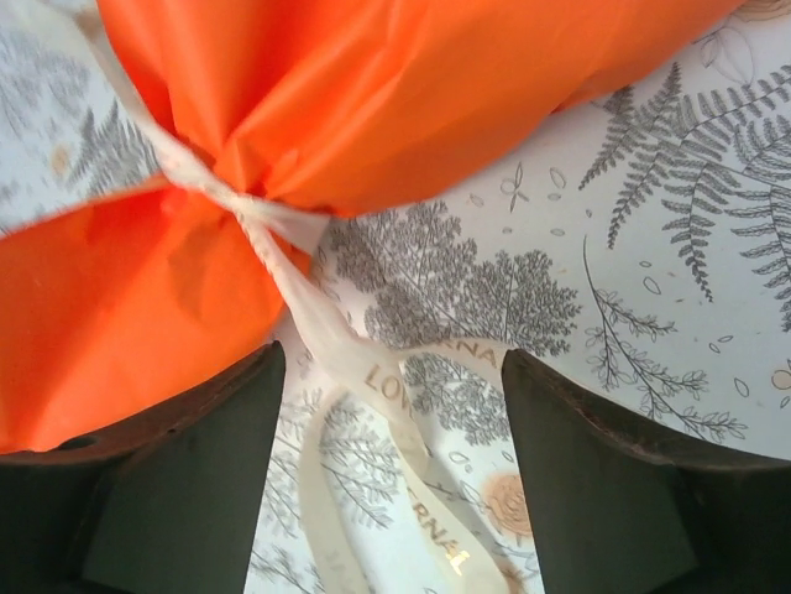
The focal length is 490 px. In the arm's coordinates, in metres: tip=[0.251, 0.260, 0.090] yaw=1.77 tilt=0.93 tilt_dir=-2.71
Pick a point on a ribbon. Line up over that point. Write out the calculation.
Ribbon: pixel (363, 368)
Where the gripper would land: (446, 341)
Error right in the image: about -0.027 m
Error up in the image: about -0.010 m
Image right, in the arm's axes = (cos(yaw), sin(yaw)) = (cos(1.77), sin(1.77)) = (-0.198, 0.980)
Image up, in the arm's axes = (-sin(yaw), cos(yaw)) = (-0.980, -0.198)
Move = error right * image right + error up * image up = -0.027 * (-0.198, 0.980) + (-0.010) * (-0.980, -0.198) = (0.015, -0.024) m
New position = tip + move = (0.251, 0.260) + (0.015, -0.024) = (0.266, 0.236) m
Length of the move = sqrt(0.015^2 + (-0.024)^2) = 0.028 m
Lined up before moving (within 0.02 m)? 0.028 >= 0.02, so no
